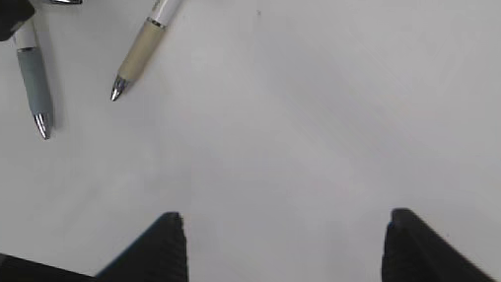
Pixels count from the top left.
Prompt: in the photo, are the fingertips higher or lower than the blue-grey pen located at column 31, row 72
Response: lower

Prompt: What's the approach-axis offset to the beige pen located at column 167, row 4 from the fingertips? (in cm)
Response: 19.2

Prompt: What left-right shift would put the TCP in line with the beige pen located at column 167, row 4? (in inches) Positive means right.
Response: -2.5

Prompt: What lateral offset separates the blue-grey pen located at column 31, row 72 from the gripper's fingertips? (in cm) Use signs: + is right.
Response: -14.7

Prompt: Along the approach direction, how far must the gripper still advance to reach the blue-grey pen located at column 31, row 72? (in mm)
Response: 183

